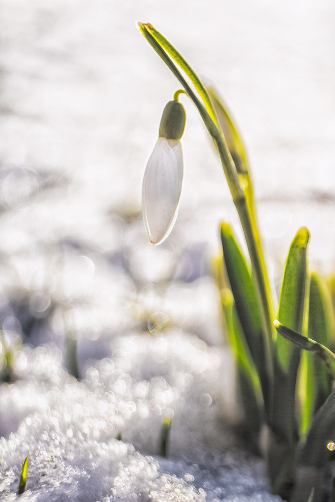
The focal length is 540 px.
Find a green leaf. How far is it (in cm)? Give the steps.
Position in the image: (288, 368)
Opposite edges: (279, 494), (299, 229)
Span in the image = √((299 − 279)² + (494 − 229)²) = 266 px
Real span ≈ 4.0 cm
Depth = focal length × real span ÷ span in the image = 540 × 4.0 ÷ 266 = 8.1 cm
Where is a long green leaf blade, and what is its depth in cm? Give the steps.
Position in the image: (246, 306)
Opposite edges: (225, 223), (266, 402)
Span in the image = √((266 − 225)² + (402 − 223)²) = 184 px
Real span ≈ 3.0 cm
Depth = focal length × real span ÷ span in the image = 540 × 3.0 ÷ 184 = 8.8 cm
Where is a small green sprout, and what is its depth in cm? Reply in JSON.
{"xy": [164, 437], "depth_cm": 8.7}
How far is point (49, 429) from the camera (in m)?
0.087
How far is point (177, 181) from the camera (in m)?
0.079
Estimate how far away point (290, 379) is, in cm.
8.1
